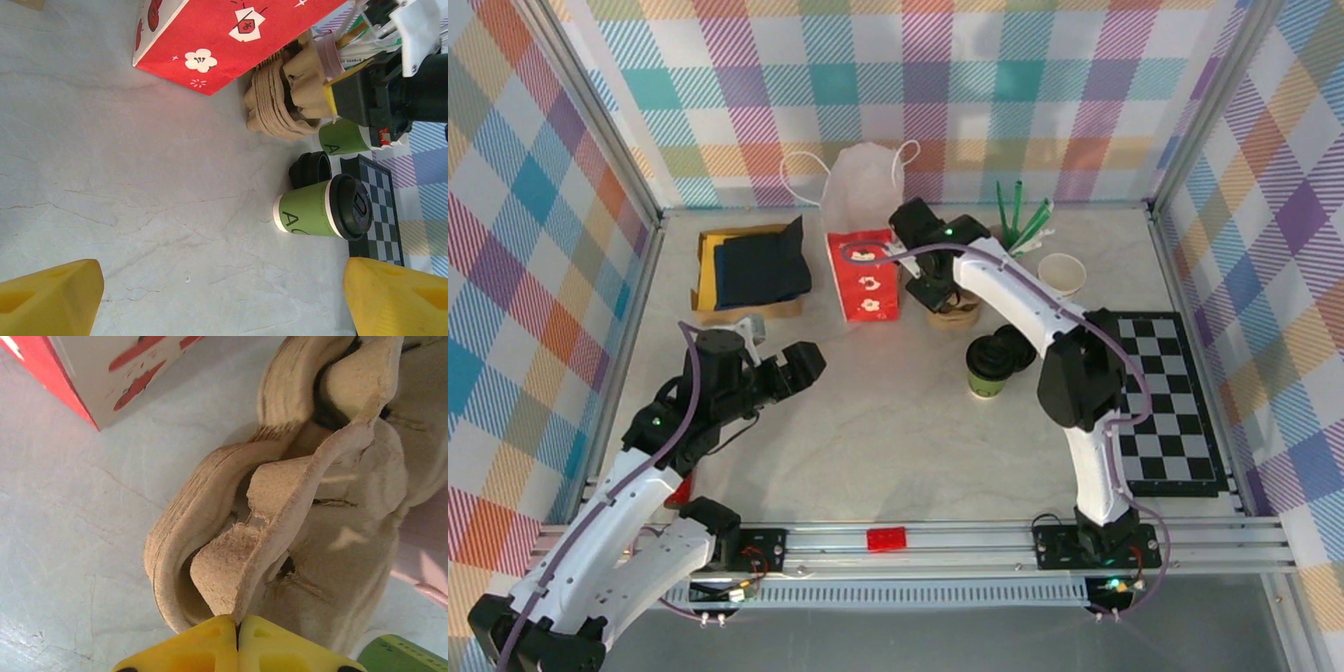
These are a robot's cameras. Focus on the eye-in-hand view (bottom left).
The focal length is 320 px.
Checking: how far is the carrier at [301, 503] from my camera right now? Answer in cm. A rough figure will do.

roughly 10 cm

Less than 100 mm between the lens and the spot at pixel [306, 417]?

no

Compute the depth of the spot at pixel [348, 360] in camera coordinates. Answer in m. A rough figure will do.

roughly 0.14 m

